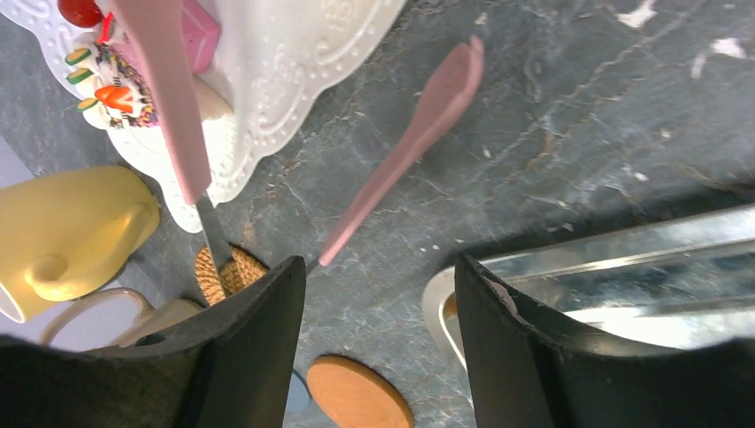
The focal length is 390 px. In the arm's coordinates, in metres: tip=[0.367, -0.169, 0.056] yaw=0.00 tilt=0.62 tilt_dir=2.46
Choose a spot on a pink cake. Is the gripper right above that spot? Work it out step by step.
Pink cake: pixel (200, 27)
Going straight down, the gripper lands at: (423, 214)
Gap right in the image ≈ -0.106 m
Gap up in the image ≈ 0.079 m
Image right, in the arm's axes = (cos(yaw), sin(yaw)) = (cos(0.00), sin(0.00)) = (1.000, 0.000)
Image up, in the arm's axes = (-sin(yaw), cos(yaw)) = (0.000, 1.000)
Move = gap right * image right + gap up * image up = -0.106 * (1.000, 0.000) + 0.079 * (0.000, 1.000) = (-0.106, 0.079) m
New position = tip + move = (0.367, -0.169) + (-0.106, 0.079) = (0.261, -0.090) m
Length of the move = sqrt((-0.106)^2 + 0.079^2) = 0.132 m
Lined up (within 0.02 m)? 0.132 >= 0.02, so no
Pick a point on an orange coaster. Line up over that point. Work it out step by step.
Orange coaster: pixel (362, 403)
Going straight down, the gripper lands at: (423, 214)
Gap right in the image ≈ -0.040 m
Gap up in the image ≈ -0.170 m
Image right, in the arm's axes = (cos(yaw), sin(yaw)) = (cos(0.00), sin(0.00)) = (1.000, 0.000)
Image up, in the arm's axes = (-sin(yaw), cos(yaw)) = (0.000, 1.000)
Move = gap right * image right + gap up * image up = -0.040 * (1.000, 0.000) + (-0.170) * (0.000, 1.000) = (-0.040, -0.170) m
New position = tip + move = (0.367, -0.169) + (-0.040, -0.170) = (0.327, -0.339) m
Length of the move = sqrt((-0.040)^2 + (-0.170)^2) = 0.175 m
Lined up before moving (within 0.02 m)? 0.175 >= 0.02, so no
